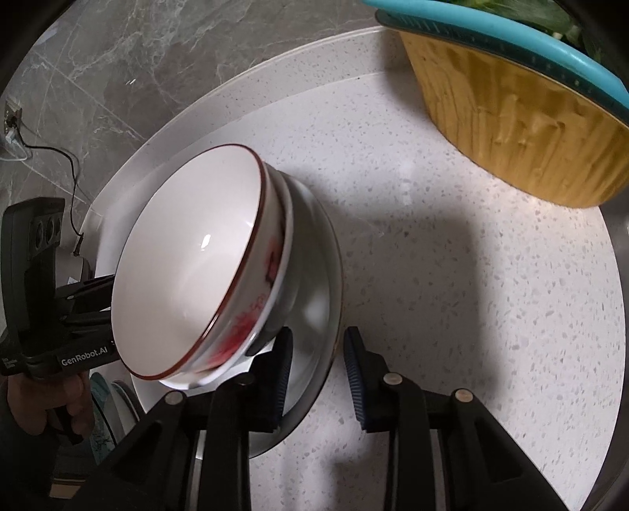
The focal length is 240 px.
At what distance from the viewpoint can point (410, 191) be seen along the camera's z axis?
0.473 feet

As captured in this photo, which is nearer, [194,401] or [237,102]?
[194,401]

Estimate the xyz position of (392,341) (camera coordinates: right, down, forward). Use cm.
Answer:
(4.0, 3.7, 11.9)

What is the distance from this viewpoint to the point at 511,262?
4.11 inches

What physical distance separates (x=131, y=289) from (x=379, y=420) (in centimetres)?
16.0

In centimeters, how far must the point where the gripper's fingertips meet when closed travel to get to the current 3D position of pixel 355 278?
4.1

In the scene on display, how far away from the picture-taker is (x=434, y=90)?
10.3cm

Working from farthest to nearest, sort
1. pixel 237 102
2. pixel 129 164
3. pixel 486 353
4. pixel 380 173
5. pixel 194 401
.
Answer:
pixel 129 164 > pixel 237 102 > pixel 380 173 > pixel 486 353 > pixel 194 401

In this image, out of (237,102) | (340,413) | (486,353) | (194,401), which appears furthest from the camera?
(237,102)

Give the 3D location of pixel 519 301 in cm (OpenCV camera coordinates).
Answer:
(11.3, 1.6, 9.7)

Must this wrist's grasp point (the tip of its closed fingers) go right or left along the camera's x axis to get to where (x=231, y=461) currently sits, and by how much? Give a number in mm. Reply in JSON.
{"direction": "left", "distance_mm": 21}

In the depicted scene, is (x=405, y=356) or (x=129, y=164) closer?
(x=405, y=356)

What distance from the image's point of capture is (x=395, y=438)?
1.98 inches

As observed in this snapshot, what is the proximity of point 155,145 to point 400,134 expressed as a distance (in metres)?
0.407

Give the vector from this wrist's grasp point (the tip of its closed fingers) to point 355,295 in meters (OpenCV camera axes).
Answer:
(0.021, -0.023, 0.007)

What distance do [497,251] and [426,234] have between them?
1.83 inches

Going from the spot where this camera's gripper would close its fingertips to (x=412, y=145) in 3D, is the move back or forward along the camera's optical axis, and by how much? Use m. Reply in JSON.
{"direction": "forward", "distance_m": 0.026}

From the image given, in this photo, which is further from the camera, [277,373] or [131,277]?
[131,277]

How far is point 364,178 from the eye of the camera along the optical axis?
0.162 metres

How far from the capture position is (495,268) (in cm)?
10.8

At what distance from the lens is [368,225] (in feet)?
0.485

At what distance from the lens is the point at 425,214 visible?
5.30 inches

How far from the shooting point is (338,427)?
11.5 centimetres

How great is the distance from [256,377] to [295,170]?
17.1 cm

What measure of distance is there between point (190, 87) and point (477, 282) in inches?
15.55

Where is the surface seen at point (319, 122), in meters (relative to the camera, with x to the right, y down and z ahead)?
(0.004, -0.149, 0.205)

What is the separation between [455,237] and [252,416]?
0.439ft
